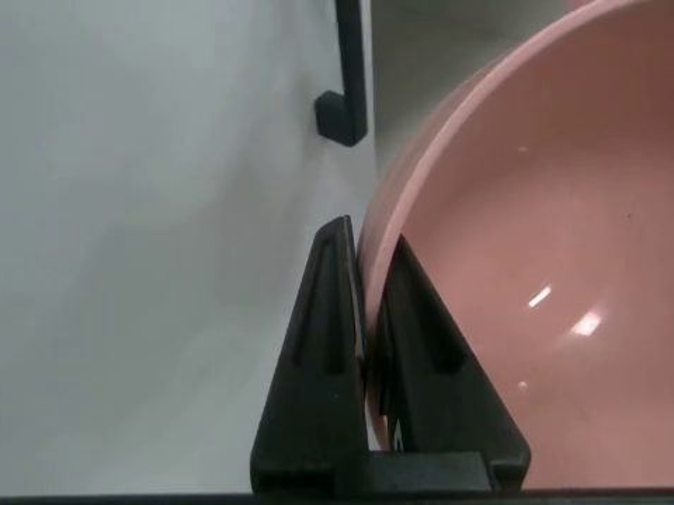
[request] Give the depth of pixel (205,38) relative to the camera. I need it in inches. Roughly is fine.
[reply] 5 in, roughly.
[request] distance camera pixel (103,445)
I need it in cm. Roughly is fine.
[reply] Estimated at 19 cm.
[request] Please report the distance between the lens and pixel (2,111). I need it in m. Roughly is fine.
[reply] Estimated at 0.10 m.
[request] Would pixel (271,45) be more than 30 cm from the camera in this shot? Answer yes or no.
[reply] no
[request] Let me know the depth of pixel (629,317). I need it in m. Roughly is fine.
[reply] Somewhere near 0.16 m.
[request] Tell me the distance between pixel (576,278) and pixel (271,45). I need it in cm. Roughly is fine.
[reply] Close to 13 cm.
